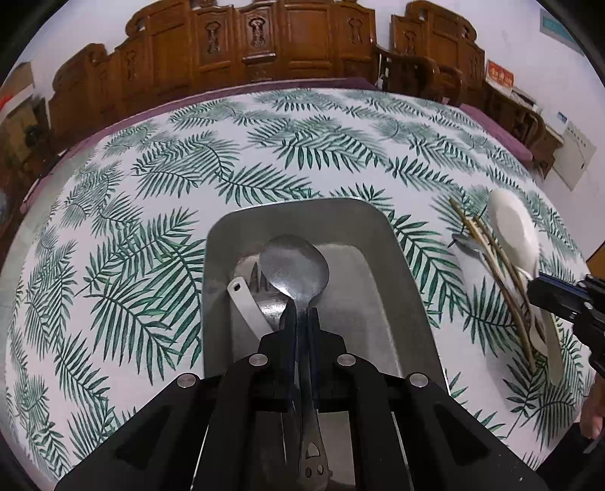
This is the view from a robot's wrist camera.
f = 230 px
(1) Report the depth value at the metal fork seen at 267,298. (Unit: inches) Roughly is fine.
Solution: About 7 inches
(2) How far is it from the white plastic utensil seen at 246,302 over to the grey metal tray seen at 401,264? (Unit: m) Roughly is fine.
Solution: About 0.11 meters
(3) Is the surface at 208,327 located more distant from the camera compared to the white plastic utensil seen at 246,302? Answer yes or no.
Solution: No
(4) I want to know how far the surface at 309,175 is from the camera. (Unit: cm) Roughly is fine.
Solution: About 26 centimeters
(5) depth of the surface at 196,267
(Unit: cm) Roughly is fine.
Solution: About 19 centimeters
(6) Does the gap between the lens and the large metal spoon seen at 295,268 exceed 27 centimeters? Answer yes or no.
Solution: No
